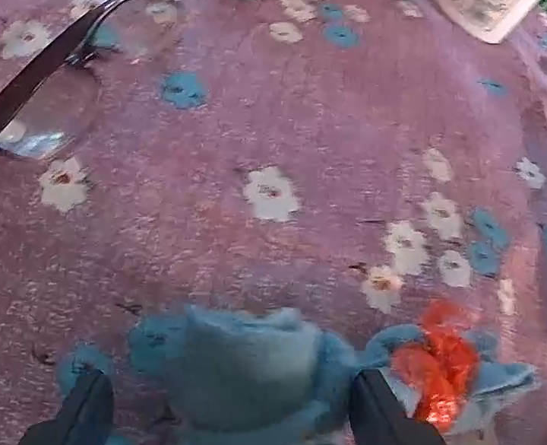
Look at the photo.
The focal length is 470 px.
The purple floral tablecloth at pixel <233, 137> is how far from the camera?
(A) 44 cm (B) 13 cm (C) 19 cm (D) 29 cm

(C) 19 cm

The spot at pixel <159, 162> — depth?
(A) 47 cm (B) 17 cm (C) 28 cm

(B) 17 cm

How far back from the lens is the spot at pixel <251, 3>?
(A) 175 cm (B) 25 cm (C) 48 cm (D) 92 cm

(B) 25 cm

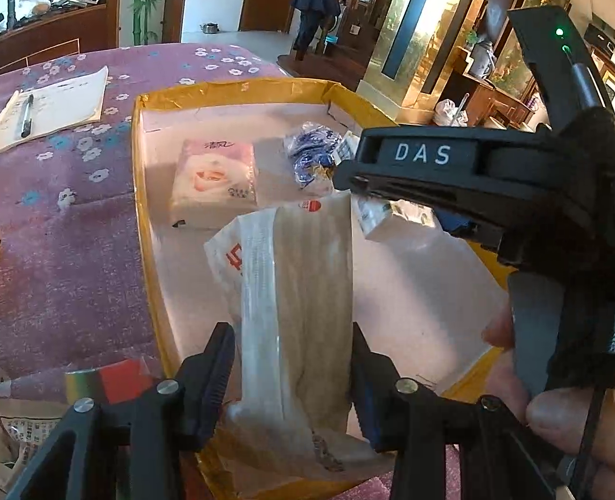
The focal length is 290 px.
The pink tissue pack at pixel <215, 174> is how far from the camera?
(A) 18 cm (B) 33 cm

(A) 18 cm

The blue crinkly packet at pixel <310, 155> — depth?
(A) 12 cm (B) 22 cm (C) 42 cm (D) 6 cm

(B) 22 cm

How far back from the lens is the flowered purple tablecloth at pixel <64, 236>?
(A) 11 cm (B) 31 cm (C) 15 cm (D) 22 cm

(C) 15 cm

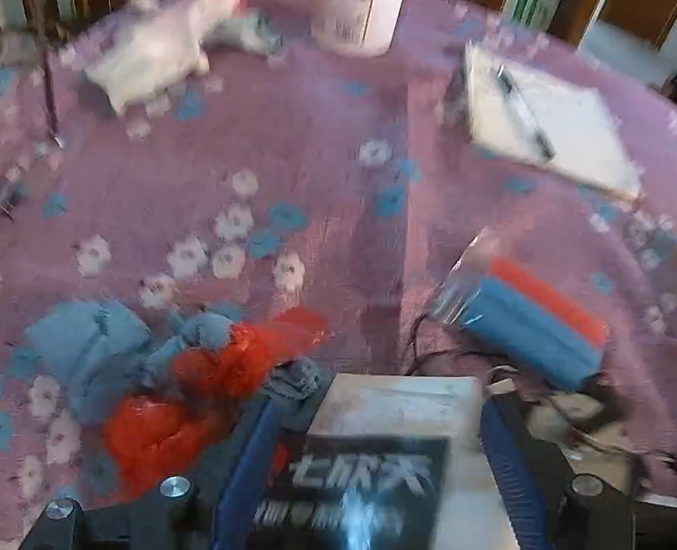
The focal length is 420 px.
The blue-and-orange roll pack at pixel <525, 320> is how far from the camera?
(A) 90 cm (B) 43 cm (C) 20 cm (D) 10 cm

(C) 20 cm

The spot at pixel <469, 361> — depth?
(A) 38 cm (B) 20 cm

(B) 20 cm

How far back from the lens is the white glove at pixel <155, 50>?
(A) 14 cm (B) 7 cm (C) 29 cm

(C) 29 cm

